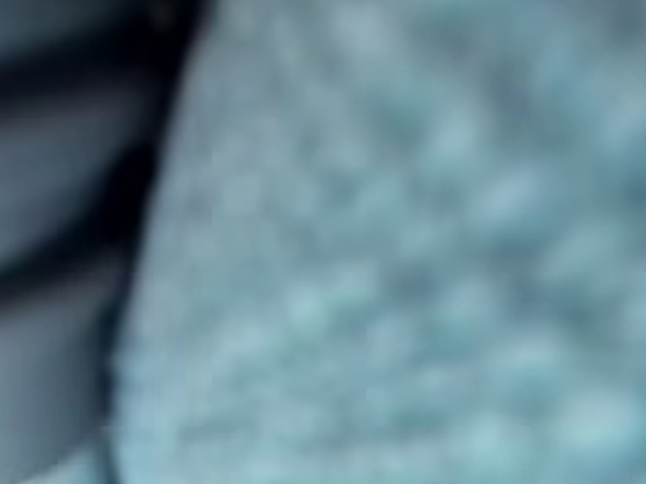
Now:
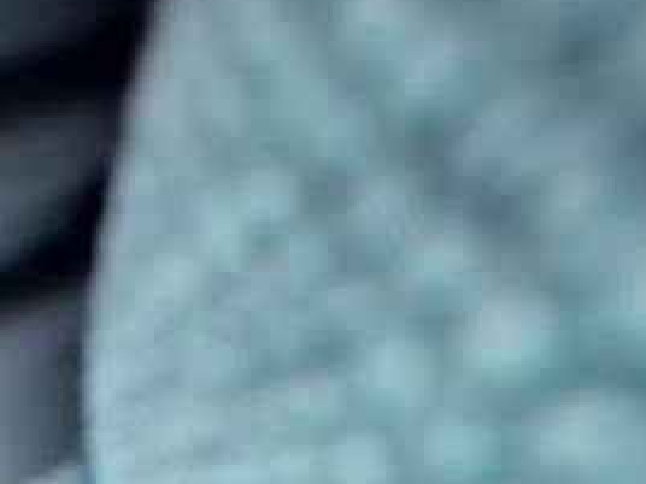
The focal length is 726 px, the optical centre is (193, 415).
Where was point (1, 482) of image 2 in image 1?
moved
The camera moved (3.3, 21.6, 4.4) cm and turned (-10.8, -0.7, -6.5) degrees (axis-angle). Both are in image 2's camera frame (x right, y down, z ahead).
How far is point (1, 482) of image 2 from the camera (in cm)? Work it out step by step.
In image 1: it moved, so can't triangulate
Depth ≈ 8.2 cm
